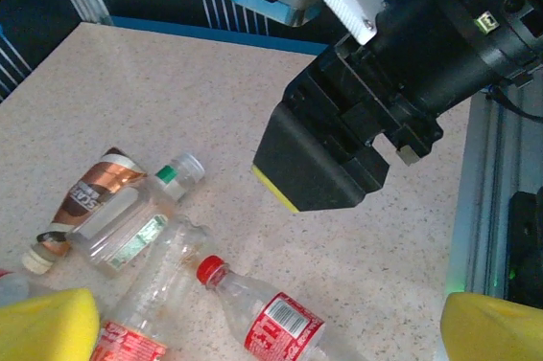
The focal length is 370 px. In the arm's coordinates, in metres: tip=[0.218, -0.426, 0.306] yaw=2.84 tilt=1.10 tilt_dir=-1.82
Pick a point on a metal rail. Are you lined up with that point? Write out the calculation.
Metal rail: at (492, 185)
Where the gripper would land if it went straight down: below the picture
Gap right in the picture ≈ 0.231 m
Gap up in the picture ≈ 0.220 m
Picture right, in the arm's axes = (cos(yaw), sin(yaw)) = (cos(2.84), sin(2.84)) = (-0.955, 0.297)
Picture up, in the arm's axes = (-sin(yaw), cos(yaw)) = (-0.297, -0.955)
Move = gap right × picture right + gap up × picture up = 0.231 × (-0.955, 0.297) + 0.220 × (-0.297, -0.955) = (-0.286, -0.141) m
New position = tip + move = (0.218, -0.426) + (-0.286, -0.141) = (-0.068, -0.567) m
Distance to move = √((-0.286)² + (-0.141)²) = 0.319 m
Lined up (within 0.02 m)? 0.319 ≥ 0.02, so no
